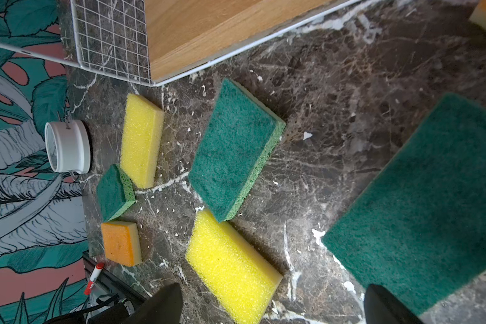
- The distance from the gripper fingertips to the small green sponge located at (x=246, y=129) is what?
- About 132 mm
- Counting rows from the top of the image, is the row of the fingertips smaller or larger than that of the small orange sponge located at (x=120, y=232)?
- Larger
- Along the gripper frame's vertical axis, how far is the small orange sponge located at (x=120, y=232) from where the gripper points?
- Down: 162 mm
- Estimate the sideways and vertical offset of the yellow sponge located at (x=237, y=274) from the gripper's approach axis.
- Left: 32 mm, down: 89 mm
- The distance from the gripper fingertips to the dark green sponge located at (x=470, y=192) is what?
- About 115 mm
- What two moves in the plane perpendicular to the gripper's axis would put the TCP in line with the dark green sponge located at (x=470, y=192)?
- Right: 105 mm, up: 33 mm
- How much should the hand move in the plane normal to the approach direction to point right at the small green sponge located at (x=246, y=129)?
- Left: 20 mm, up: 40 mm
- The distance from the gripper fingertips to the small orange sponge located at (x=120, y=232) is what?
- About 391 mm
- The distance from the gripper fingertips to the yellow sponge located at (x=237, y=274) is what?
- About 127 mm
